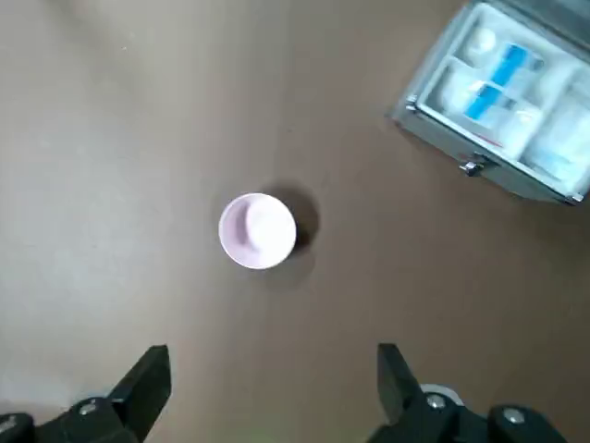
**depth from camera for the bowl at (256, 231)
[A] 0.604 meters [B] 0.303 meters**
[A] 0.604 meters

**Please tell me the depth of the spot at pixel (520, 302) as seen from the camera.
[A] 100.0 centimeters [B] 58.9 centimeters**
[B] 58.9 centimeters

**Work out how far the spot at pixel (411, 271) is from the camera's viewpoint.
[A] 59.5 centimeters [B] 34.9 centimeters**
[A] 59.5 centimeters

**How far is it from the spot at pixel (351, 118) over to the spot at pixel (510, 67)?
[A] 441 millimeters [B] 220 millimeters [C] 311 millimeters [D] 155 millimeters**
[B] 220 millimeters

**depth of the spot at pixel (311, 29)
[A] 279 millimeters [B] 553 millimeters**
[B] 553 millimeters

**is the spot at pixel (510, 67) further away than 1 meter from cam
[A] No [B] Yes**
[A] No

